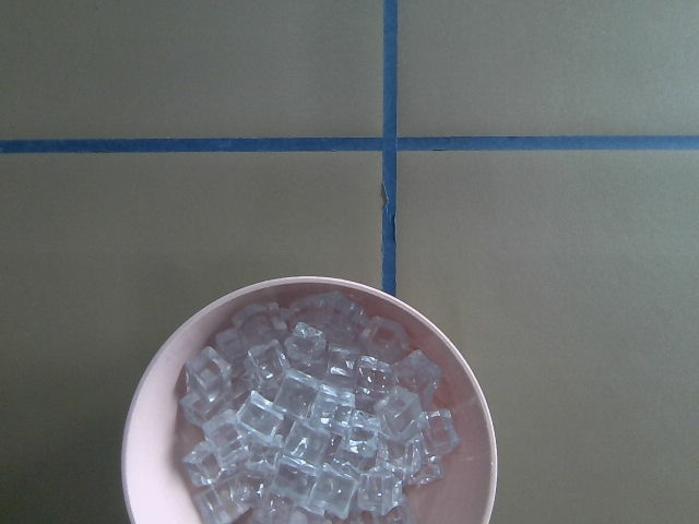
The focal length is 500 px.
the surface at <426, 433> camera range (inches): 12.4
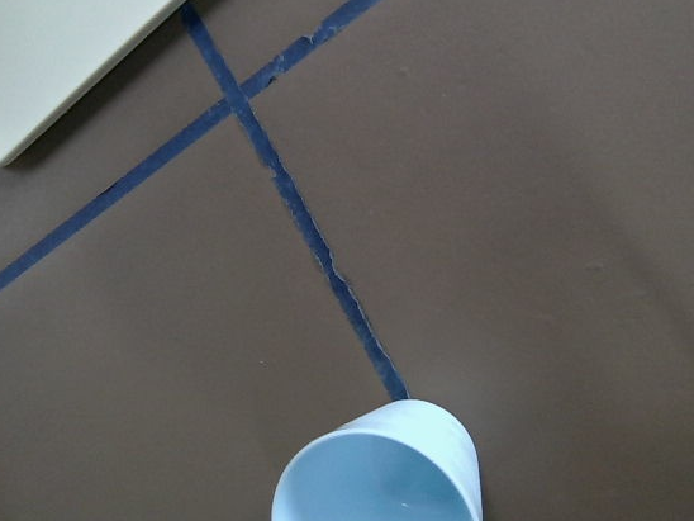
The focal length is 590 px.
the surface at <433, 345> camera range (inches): 11.0
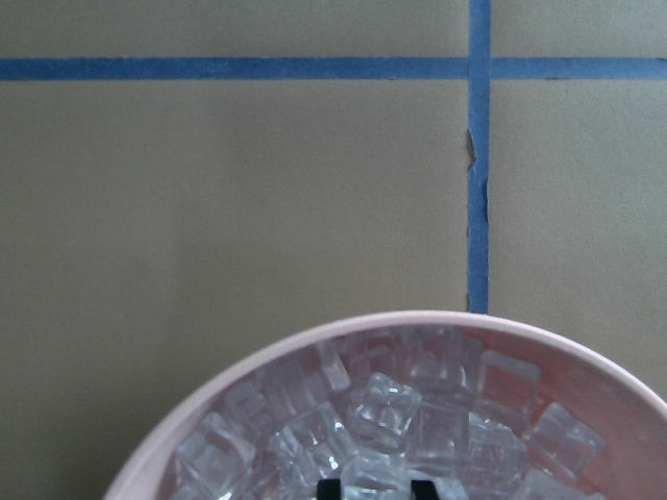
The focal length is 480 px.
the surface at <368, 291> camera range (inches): 9.1
